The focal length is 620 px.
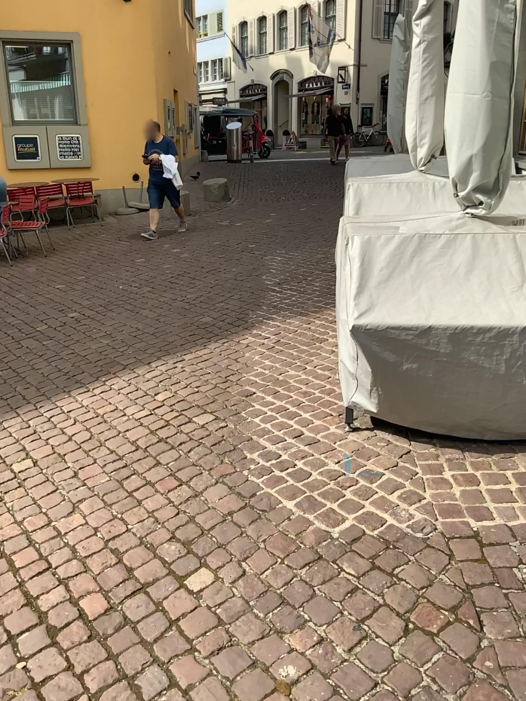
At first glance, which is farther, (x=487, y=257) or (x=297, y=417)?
(x=297, y=417)

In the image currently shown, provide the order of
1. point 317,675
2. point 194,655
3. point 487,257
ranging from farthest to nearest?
point 487,257
point 194,655
point 317,675

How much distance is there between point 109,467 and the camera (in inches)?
112

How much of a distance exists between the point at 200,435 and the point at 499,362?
1407mm

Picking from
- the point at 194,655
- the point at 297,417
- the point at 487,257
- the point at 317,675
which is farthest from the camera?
the point at 297,417

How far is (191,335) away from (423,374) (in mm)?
2200

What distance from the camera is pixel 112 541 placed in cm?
233

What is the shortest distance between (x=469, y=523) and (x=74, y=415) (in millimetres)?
2137

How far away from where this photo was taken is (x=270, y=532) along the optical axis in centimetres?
230

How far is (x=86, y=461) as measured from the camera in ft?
9.55

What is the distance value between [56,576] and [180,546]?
0.43 m

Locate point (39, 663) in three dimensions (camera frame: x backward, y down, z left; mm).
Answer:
(-1840, 922, 657)

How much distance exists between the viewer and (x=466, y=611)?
187cm

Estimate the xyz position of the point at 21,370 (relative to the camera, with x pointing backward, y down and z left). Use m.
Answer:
(-4.13, 0.14, 1.60)

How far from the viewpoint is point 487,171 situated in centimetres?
291

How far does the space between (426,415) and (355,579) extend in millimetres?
996

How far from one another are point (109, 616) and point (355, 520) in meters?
0.92

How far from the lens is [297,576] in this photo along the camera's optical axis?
2.07 meters

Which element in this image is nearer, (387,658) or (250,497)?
(387,658)

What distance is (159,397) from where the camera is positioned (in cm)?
350

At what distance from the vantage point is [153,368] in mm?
3937

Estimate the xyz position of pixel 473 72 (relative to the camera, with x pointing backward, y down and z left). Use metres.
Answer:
(-2.73, -1.22, -0.92)

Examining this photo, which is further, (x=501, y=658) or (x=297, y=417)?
(x=297, y=417)
